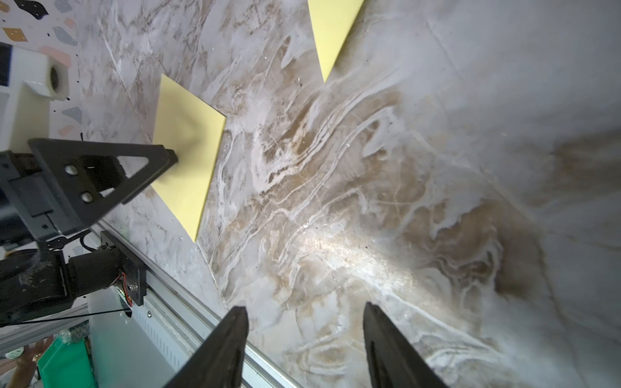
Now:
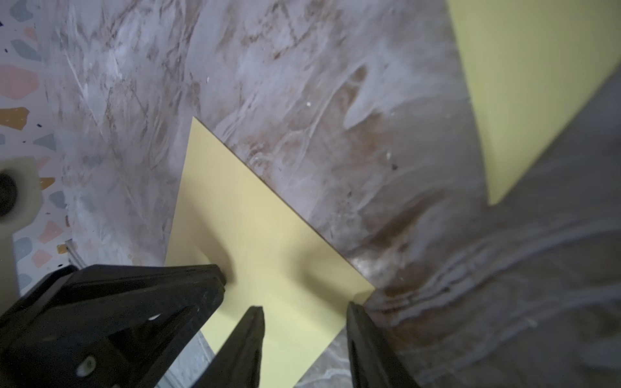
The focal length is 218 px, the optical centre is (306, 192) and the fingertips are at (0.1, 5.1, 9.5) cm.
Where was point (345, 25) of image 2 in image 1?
[282, 16]
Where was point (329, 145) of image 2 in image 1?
[274, 79]
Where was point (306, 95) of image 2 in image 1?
[264, 53]
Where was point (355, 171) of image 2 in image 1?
[285, 90]
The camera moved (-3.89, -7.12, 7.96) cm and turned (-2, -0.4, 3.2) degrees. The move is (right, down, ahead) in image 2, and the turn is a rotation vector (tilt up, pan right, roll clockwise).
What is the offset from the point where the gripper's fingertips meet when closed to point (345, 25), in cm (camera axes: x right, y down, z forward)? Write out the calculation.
Same point in image 1: (282, 16)
Lens distortion: small
With the camera's turn undone = (282, 16) rotated by (2, 0.4, -3.2) degrees = (273, 5)
Disparity in x = 273 − 345 = -72 px
Pixels from centre = 273 − 306 = -33 px
Depth = (focal length × move right − pixels from centre × move ahead) ÷ disparity = (218 × (-3.89) − (-33) × 7.96) ÷ (-72) = (-848.02 − (-262.68)) ÷ (-72) = -585.34 ÷ (-72) = 8.1 cm
Right of the camera ≈ 1.5 cm
Down from the camera ≈ -5.8 cm
From the fingertips = (right, down, depth) − fingertips = (1.5, -5.8, 8.1) − (0.1, 5.1, 9.5) = (1.4, -10.9, -1.4) cm
Between the fingers? no
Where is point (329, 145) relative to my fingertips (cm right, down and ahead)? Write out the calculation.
Same point in image 1: (274, 79)
Lens distortion: small, but non-square pixels can throw off triangulation
Estimated depth ≈ 9.2 cm
Right of the camera = (x − centre x) × depth ÷ focal length = (329 − 306) × 9.2 ÷ 218 = 1.0 cm
Down from the camera = (y − centre y) × depth ÷ focal length = (145 − 192) × 9.2 ÷ 218 = -2.0 cm
From the fingertips = (right, down, depth) − fingertips = (1.0, -2.0, 9.2) − (0.1, 5.1, 9.5) = (0.9, -7.1, -0.3) cm
Between the fingers? no
